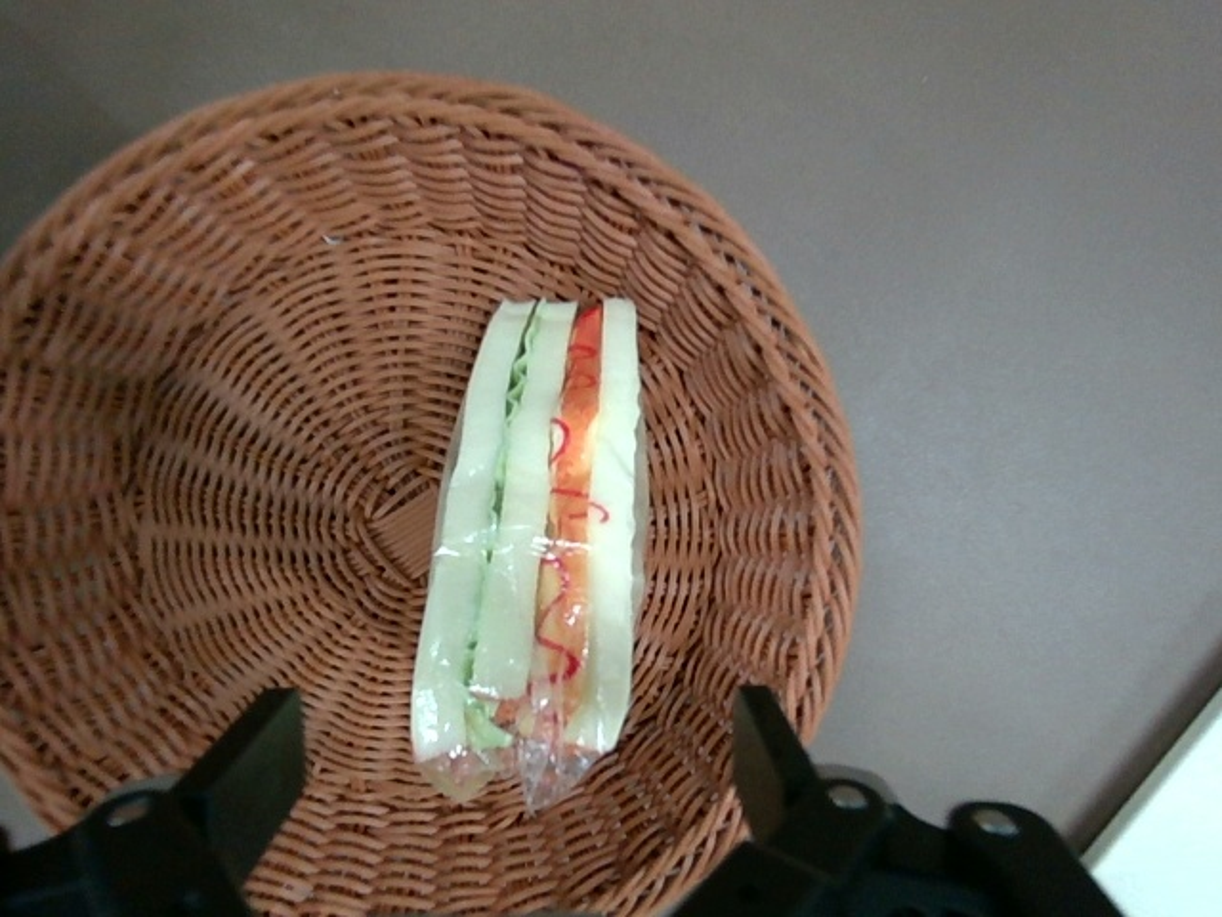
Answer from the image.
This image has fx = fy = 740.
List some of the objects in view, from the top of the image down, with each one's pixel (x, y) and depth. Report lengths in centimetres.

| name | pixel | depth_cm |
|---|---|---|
| brown wicker basket | [235, 356] | 26.7 |
| wrapped sandwich | [524, 665] | 17.5 |

